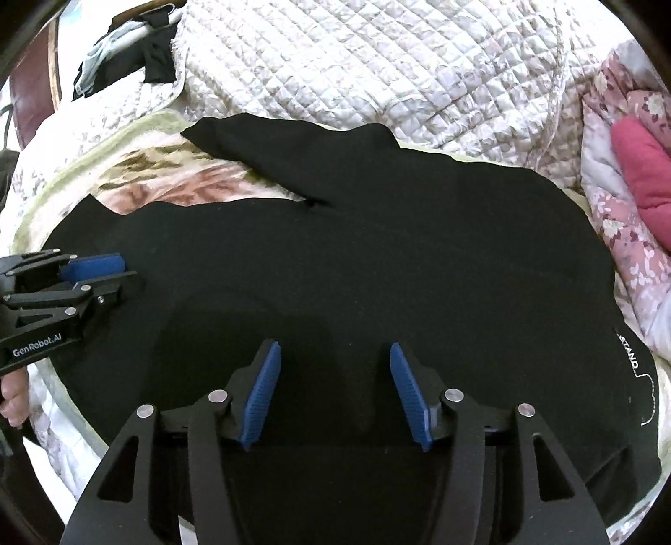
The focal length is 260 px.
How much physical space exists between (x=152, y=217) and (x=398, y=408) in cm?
24.9

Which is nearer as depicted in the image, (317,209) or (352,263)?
(352,263)

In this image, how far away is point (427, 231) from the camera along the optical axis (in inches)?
6.90

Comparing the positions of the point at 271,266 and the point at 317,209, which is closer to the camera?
the point at 271,266

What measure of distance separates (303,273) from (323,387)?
0.225 feet

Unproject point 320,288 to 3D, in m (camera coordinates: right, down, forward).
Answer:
(-0.008, 0.004, 0.147)

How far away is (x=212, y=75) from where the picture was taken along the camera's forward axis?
1.214 ft

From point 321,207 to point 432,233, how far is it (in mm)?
86

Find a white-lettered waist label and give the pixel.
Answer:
[629,352]

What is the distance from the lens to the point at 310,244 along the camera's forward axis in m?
0.168

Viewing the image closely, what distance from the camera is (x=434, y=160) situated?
0.245 metres

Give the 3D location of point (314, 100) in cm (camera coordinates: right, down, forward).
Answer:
(-3.4, -32.0, 37.5)

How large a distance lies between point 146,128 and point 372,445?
60.7 centimetres

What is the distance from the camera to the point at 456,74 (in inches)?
10.57

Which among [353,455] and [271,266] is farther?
[271,266]

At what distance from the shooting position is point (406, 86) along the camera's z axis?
314mm

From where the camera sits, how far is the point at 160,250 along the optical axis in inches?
6.61

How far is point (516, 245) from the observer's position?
6.44 inches
